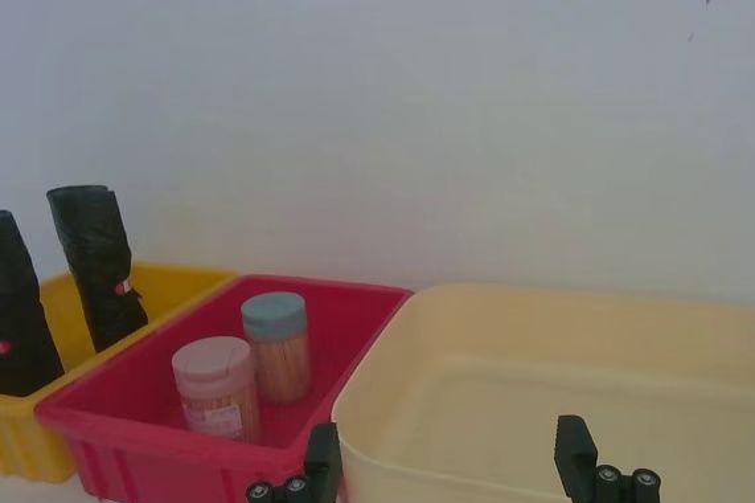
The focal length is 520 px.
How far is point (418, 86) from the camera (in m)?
0.46
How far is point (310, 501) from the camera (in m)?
0.14
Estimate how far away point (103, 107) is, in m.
0.55
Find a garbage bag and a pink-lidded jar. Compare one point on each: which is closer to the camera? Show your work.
Garbage bag: pixel (86, 212), depth ~ 41.7 cm
Pink-lidded jar: pixel (213, 367), depth ~ 32.9 cm
Depths: 32.9 < 41.7
Closer to the camera: pink-lidded jar
